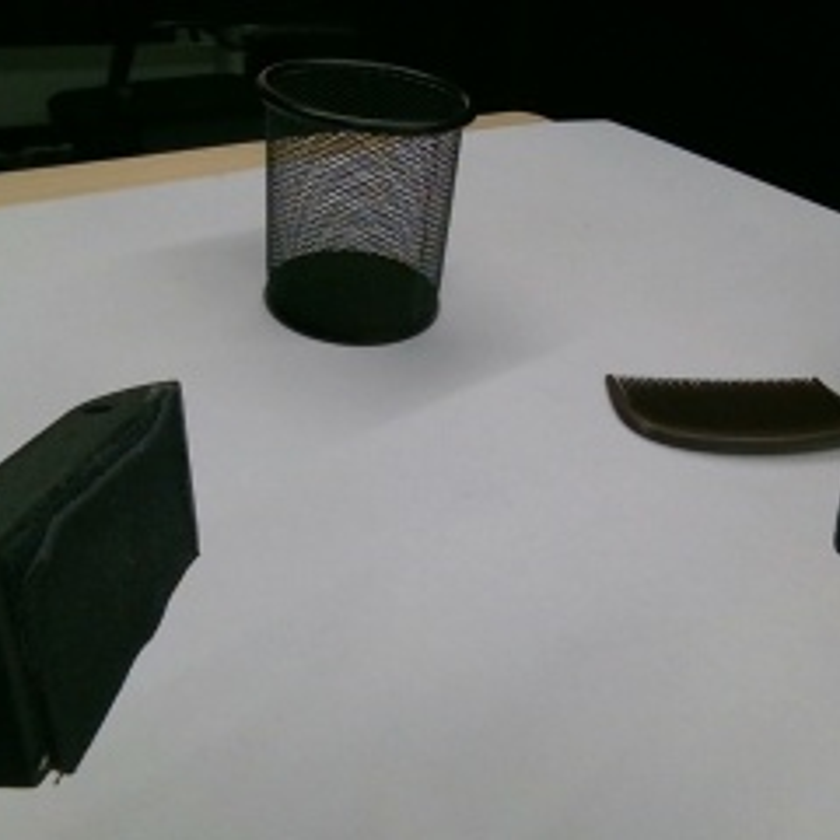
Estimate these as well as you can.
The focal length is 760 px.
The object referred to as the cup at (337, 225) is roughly 13.0 centimetres long.
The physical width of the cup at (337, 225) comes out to 7.6 centimetres.
